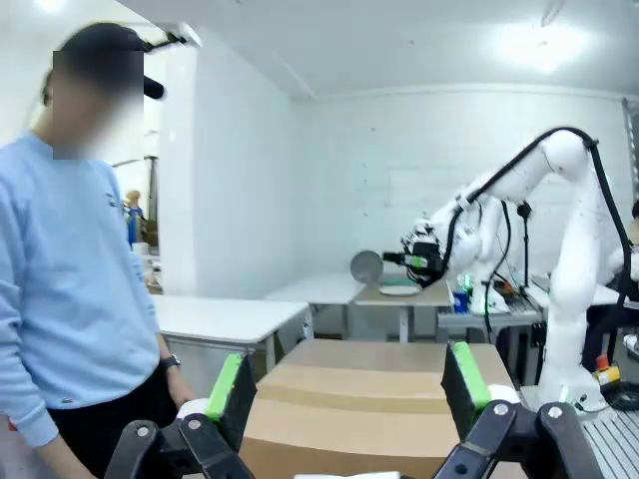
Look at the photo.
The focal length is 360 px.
> How far does the camera sit from pixel (336,116)? A rough figure will do. Reply in plain English.
Its depth is about 2.9 meters.
> how far away is pixel (65,296) from the camera in this shot
A rough figure will do. Reply in plain English.
0.5 meters from the camera.
> How much is the distance from pixel (341,227) to pixel (142,438)? A rough figure will do. Reply in plain English.
About 2.9 meters.
> Relative to the camera, is pixel (473,151) nearer than pixel (511,312)? Answer yes or no.
No.
> Work out how far pixel (341,227) is from the camera's viewpoint. A rough figure will do. Reply in plain English.
The depth is 3.0 meters.
> Depth estimate for pixel (406,385), please. A rough figure will do. Reply in plain English.
The depth is 0.5 meters.
> Please estimate how far pixel (336,116) lies from pixel (65,296). A rough figure will do. Reply in plain English.
~2.8 meters
